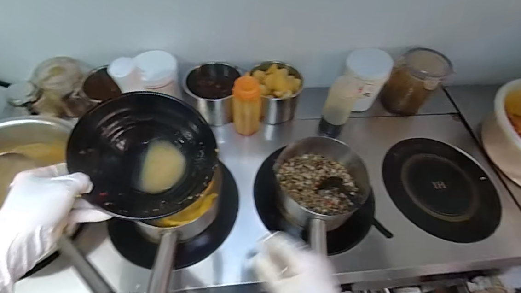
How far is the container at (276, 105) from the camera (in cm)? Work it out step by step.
Edges: (276, 61), (276, 124)
Physical span ~ 17.9 cm
Span in pixels = 124 - 61 = 63 px
Focal length ~ 280 px
Distance = focal length * physical span / span in pixels = 280 * 17.9 / 63 = 79.6 cm
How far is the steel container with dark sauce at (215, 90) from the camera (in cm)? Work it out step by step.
Edges: (212, 62), (212, 126)
Physical span ~ 17.4 cm
Span in pixels = 126 - 62 = 64 px
Distance = focal length * physical span / span in pixels = 280 * 17.4 / 64 = 76.1 cm
